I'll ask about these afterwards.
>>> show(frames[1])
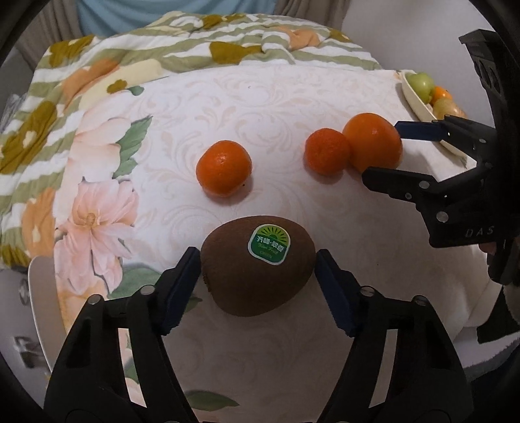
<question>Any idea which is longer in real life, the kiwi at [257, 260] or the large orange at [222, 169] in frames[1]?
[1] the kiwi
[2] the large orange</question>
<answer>1</answer>
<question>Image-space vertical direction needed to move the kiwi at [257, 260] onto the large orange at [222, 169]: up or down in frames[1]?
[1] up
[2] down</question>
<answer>1</answer>
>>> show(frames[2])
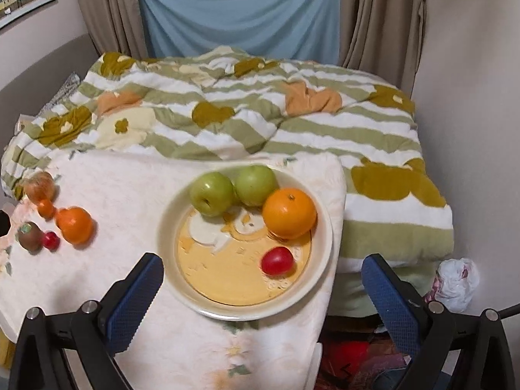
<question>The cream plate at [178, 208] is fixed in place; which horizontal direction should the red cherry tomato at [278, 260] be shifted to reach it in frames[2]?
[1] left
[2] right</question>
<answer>1</answer>
